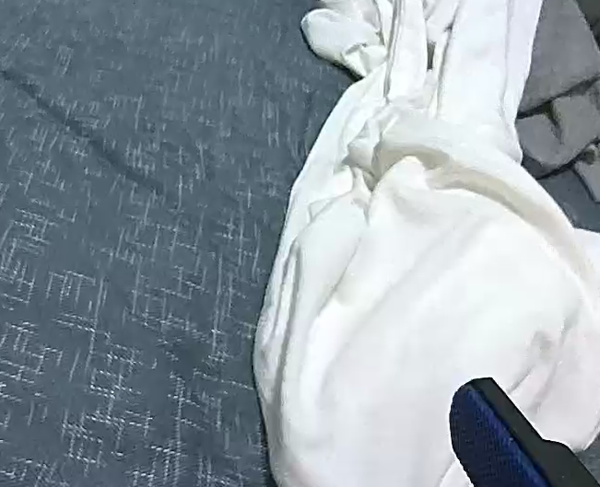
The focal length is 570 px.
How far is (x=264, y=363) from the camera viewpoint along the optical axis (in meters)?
0.213

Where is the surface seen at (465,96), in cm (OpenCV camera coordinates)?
(12.3, -10.4, 39.4)

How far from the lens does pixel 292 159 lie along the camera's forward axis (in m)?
0.329

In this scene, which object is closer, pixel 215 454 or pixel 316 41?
pixel 215 454

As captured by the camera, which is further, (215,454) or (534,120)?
(534,120)

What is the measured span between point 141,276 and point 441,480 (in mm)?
140

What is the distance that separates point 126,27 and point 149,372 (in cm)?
26.6

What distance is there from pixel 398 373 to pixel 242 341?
0.071 meters

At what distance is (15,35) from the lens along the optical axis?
0.307 meters

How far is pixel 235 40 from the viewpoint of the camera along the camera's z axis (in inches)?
16.21

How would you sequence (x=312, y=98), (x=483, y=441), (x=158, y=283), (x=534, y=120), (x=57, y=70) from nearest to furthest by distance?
1. (x=483, y=441)
2. (x=158, y=283)
3. (x=57, y=70)
4. (x=312, y=98)
5. (x=534, y=120)

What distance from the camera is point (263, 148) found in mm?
323

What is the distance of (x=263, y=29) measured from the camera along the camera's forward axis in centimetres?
44.4

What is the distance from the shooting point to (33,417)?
0.169 metres

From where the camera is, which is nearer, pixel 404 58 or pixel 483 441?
pixel 483 441

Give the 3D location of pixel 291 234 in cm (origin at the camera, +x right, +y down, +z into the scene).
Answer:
(-0.4, -0.4, 26.1)

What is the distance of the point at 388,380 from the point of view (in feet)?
0.607

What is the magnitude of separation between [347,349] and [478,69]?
300 millimetres

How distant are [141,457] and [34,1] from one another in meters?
0.326

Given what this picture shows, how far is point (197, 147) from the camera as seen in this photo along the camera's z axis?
0.300m

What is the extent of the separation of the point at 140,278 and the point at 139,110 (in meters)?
0.120

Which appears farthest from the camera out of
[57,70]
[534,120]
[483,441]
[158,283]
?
[534,120]

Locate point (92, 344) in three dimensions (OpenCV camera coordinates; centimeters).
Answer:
(-7.5, 3.8, 19.7)
